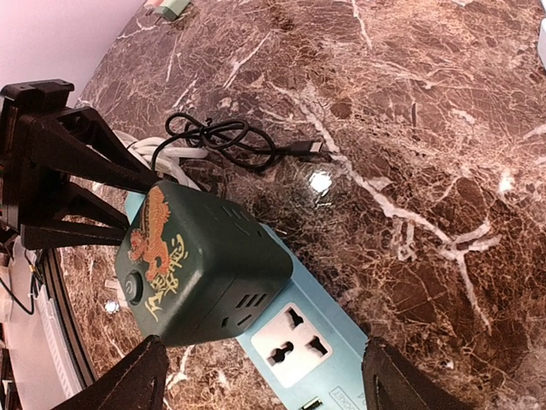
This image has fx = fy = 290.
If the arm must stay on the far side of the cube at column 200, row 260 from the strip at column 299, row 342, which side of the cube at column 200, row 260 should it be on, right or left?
left
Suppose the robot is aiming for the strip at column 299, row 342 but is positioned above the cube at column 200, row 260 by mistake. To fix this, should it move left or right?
right
